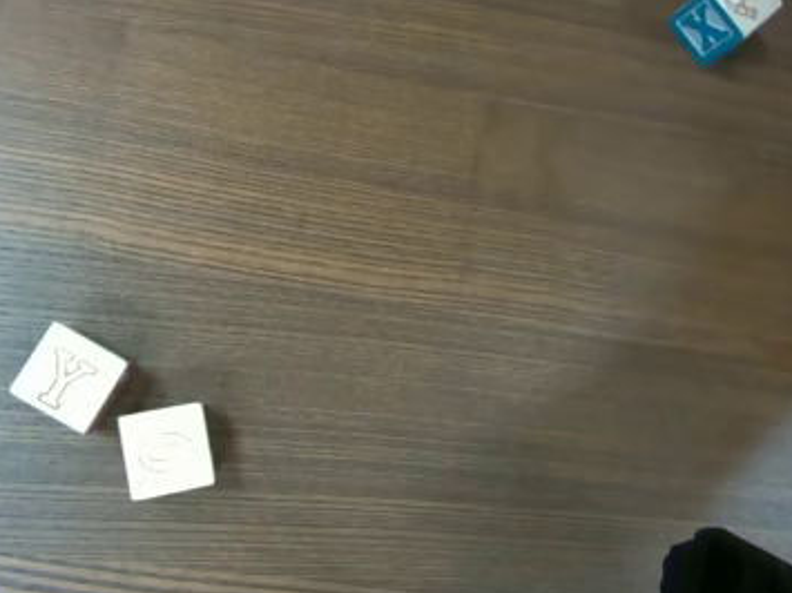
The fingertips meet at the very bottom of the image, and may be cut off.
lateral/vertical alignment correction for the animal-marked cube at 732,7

Right: 7.2 inches and up: 2.1 inches

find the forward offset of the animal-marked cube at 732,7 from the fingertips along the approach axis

Roughly 11.4 inches

